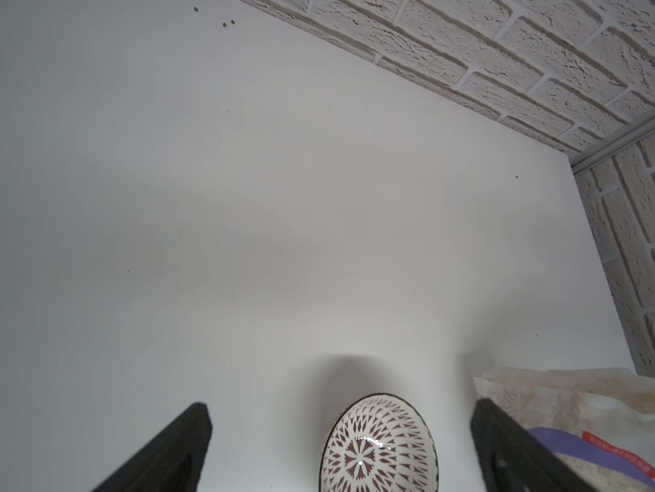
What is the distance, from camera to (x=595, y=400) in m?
0.218

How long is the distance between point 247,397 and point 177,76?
35.9cm

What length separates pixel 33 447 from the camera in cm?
21.1

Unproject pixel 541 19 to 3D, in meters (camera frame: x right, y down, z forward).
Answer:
(0.339, -0.335, 0.419)

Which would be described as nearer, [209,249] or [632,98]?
[209,249]

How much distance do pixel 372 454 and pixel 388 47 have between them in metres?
0.558

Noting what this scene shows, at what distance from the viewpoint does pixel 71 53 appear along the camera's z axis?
12.71 inches

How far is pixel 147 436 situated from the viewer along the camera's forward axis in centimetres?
23.2

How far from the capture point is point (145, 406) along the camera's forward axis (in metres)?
0.238

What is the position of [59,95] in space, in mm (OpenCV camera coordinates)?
(-273, -144, 303)

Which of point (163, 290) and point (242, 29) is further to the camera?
point (242, 29)

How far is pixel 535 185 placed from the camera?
0.539 meters

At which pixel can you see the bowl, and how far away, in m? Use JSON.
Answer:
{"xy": [377, 447], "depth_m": 0.262}

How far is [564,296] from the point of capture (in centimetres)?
45.2

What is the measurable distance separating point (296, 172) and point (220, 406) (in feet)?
0.839

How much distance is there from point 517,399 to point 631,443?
0.274ft

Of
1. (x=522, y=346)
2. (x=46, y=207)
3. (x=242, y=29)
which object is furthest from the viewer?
(x=242, y=29)

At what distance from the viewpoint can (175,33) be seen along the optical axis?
0.377 meters
